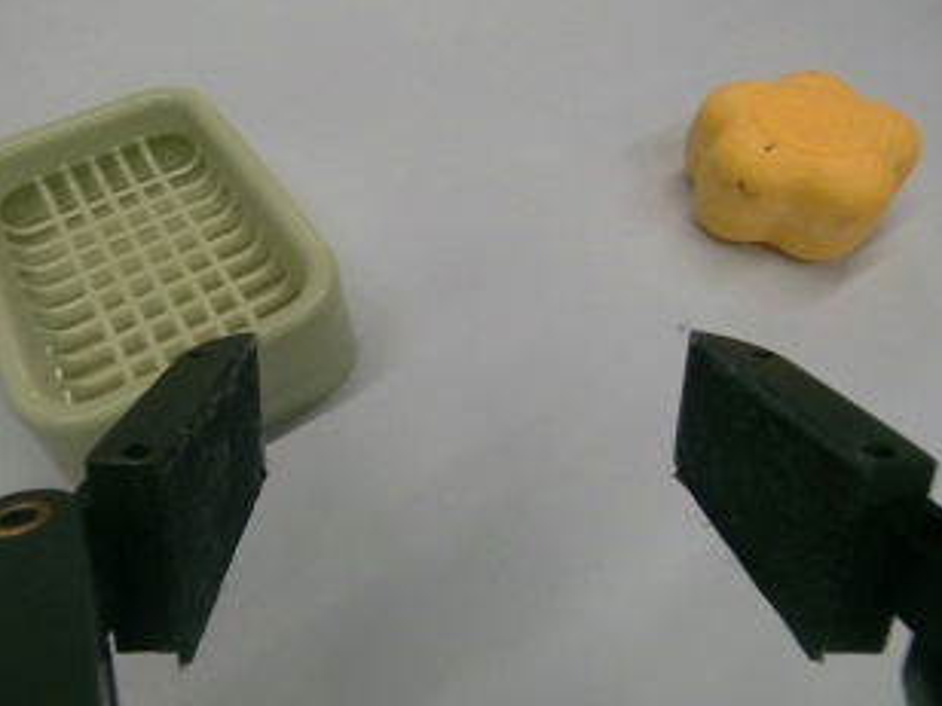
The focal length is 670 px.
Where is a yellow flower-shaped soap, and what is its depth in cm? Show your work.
Pixel: (799, 151)
Opposite edges: (696, 117), (882, 209)
Apparent size = sqrt((882 - 696)**2 + (209 - 117)**2) = 208 px
Real size ~ 6.0 cm
Depth = focal length * real size / apparent size = 670 * 6.0 / 208 = 19.3 cm
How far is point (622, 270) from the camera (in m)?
0.21
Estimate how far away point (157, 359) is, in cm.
17.5
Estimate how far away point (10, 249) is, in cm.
19.7
